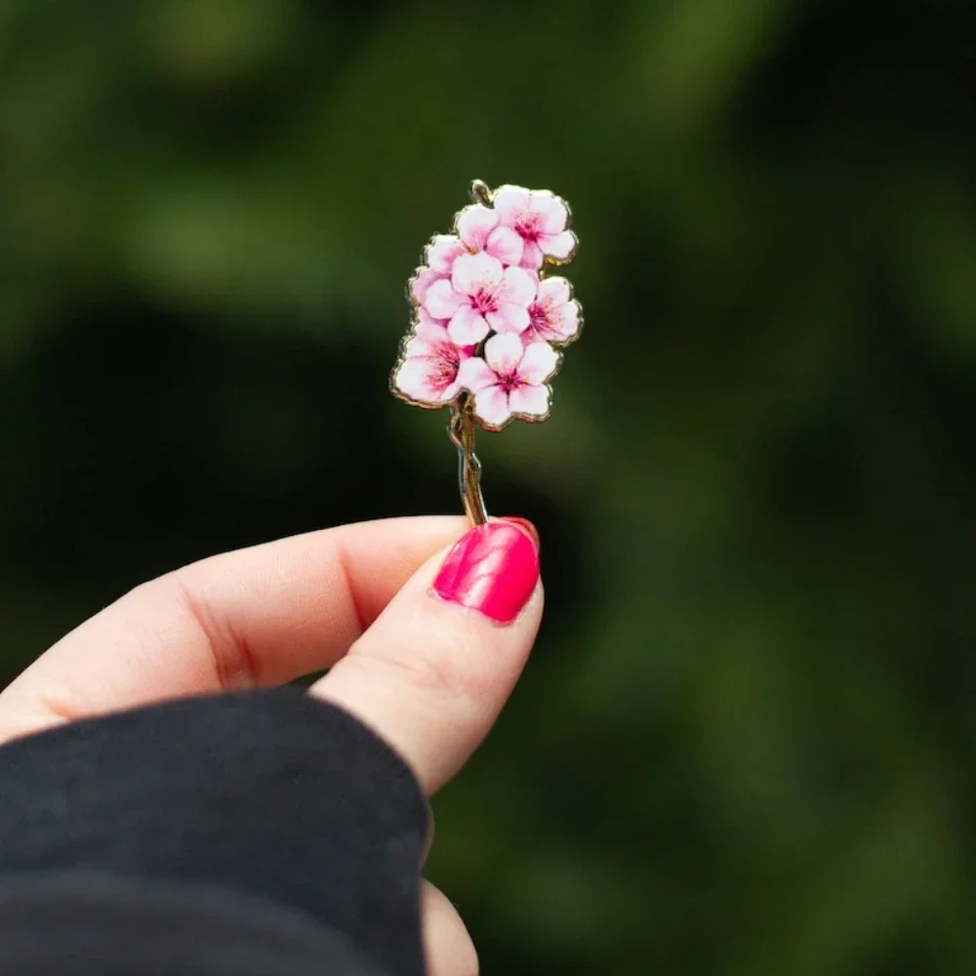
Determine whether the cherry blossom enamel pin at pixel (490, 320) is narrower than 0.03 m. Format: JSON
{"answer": true}
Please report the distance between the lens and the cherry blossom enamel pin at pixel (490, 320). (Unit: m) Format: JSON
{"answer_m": 0.202}
